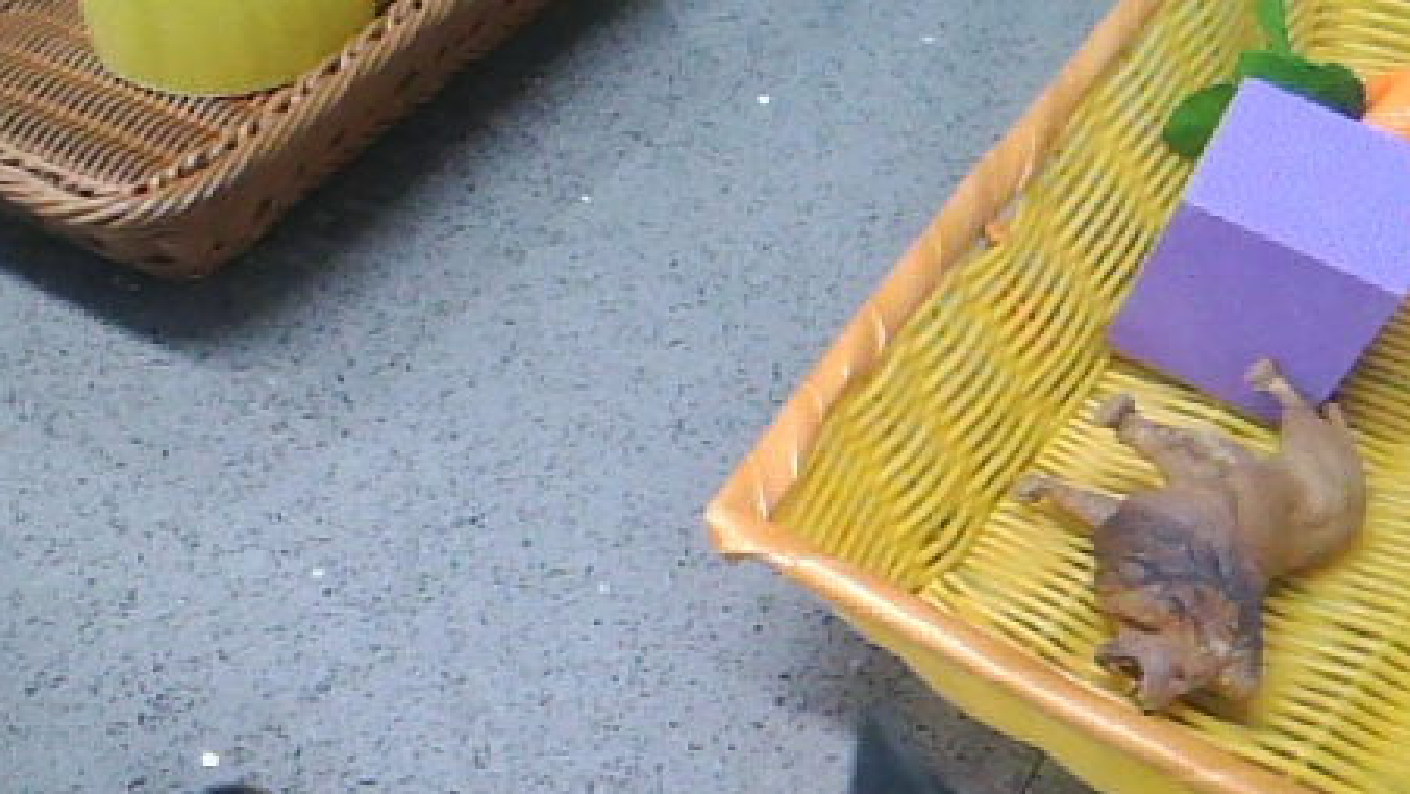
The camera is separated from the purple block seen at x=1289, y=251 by 0.39 meters.
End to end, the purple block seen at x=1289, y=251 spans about 0.08 meters.
